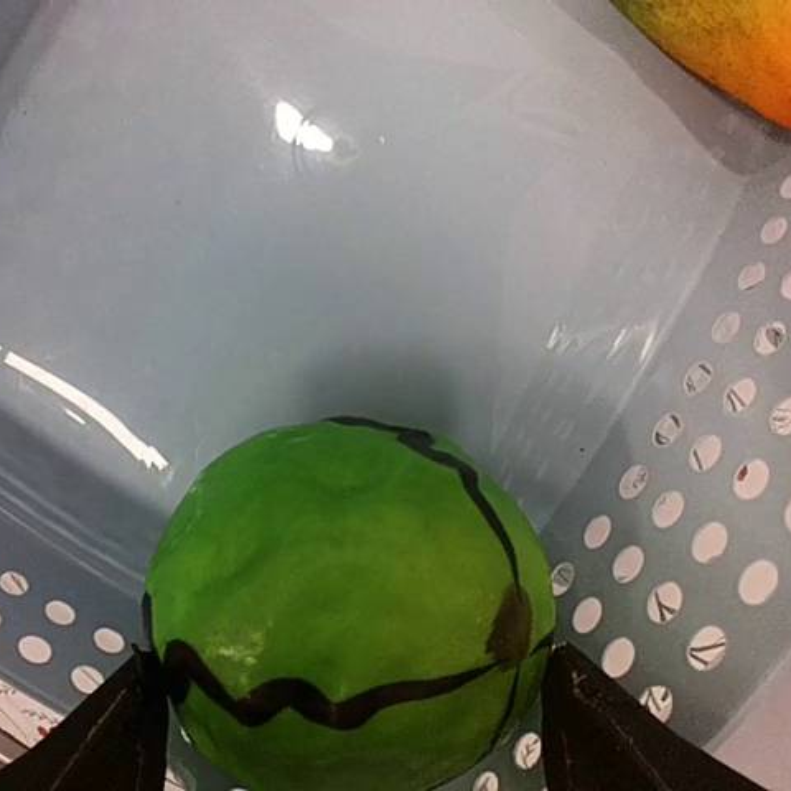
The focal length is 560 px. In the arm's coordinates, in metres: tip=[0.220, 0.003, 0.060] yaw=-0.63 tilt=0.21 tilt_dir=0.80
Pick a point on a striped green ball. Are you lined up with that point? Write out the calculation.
Striped green ball: at (343, 594)
Spot straight below the gripper: (352, 678)
Offset right in the image ≈ -0.001 m
Offset up in the image ≈ 0.029 m
Image right, in the arm's axes = (cos(yaw), sin(yaw)) = (cos(-0.63), sin(-0.63)) = (0.808, -0.589)
Image up, in the arm's axes = (-sin(yaw), cos(yaw)) = (0.589, 0.808)
Move = offset right * image right + offset up * image up = -0.001 * (0.808, -0.589) + 0.029 * (0.589, 0.808) = (0.016, 0.024) m
Goal = tip + move = (0.220, 0.003) + (0.016, 0.024) = (0.236, 0.027) m
Length of the move = sqrt(0.016^2 + 0.024^2) = 0.029 m
Lined up (within 0.02 m)? 0.029 >= 0.02, so no
